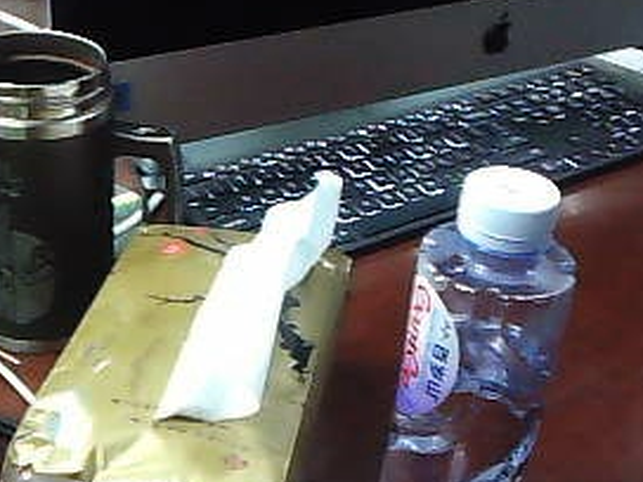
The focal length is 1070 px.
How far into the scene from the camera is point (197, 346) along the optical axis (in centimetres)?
40.4

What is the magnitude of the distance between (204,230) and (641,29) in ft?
1.47

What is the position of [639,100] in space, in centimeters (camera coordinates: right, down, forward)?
(24.6, -11.0, 88.4)

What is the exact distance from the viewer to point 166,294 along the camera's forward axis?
455 mm

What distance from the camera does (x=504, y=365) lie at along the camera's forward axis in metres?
0.39

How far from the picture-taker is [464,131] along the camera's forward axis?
2.616 ft

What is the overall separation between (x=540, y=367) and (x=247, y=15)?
1.013ft

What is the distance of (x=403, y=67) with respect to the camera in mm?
707

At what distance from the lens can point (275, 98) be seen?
660 mm

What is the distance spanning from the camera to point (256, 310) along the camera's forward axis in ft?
1.25

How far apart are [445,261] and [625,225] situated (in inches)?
14.80

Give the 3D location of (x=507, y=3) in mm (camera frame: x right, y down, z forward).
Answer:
(121, -157, 732)

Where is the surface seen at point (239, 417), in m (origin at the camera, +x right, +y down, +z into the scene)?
(-0.029, 0.064, 0.389)

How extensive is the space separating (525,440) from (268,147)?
0.37 m

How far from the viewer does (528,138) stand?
80.2cm

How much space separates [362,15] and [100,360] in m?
0.34

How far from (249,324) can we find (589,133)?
505mm

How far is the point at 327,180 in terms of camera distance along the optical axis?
474mm
